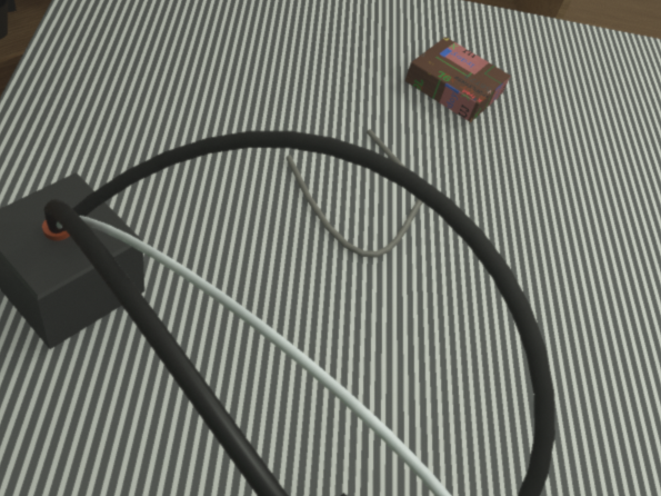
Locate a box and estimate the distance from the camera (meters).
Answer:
(457, 78), 0.789 meters

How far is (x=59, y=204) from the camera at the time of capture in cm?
43.6

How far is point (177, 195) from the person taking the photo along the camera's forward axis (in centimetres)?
65.1

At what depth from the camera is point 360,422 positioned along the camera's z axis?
54.5 centimetres

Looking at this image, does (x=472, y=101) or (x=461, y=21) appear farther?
(x=461, y=21)

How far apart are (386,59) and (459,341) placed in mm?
378

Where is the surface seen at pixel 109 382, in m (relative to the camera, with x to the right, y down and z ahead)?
(-0.164, 0.099, 0.529)

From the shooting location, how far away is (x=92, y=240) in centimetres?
39.3

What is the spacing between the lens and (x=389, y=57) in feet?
2.746

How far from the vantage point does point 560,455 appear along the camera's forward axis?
558 millimetres

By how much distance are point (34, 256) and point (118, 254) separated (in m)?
0.056

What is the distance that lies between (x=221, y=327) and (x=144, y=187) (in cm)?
16.3

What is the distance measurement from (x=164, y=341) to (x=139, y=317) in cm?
2.0

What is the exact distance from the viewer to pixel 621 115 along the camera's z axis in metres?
0.848

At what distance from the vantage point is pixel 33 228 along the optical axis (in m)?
0.516

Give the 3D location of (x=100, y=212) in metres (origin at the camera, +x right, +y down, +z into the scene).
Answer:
(-0.172, -0.026, 0.535)

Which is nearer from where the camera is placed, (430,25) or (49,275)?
(49,275)

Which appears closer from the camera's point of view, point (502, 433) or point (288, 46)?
point (502, 433)
